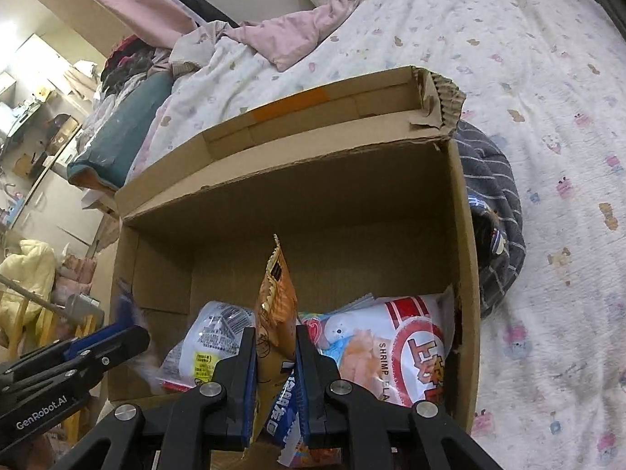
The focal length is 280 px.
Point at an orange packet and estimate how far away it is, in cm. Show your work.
Location: (275, 309)
Endpoints: (256, 337), (295, 338)
Span in the image = sqrt((295 - 256)**2 + (338 - 337)**2) = 39 px
Physical span ~ 1.4 cm
Distance = focal length * physical span / span in the image = 280 * 1.4 / 39 = 10.1 cm
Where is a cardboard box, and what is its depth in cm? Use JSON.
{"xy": [350, 169], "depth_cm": 14.7}
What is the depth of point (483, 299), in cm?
15.2
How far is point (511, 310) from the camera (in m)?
0.154
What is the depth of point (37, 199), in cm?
175.6
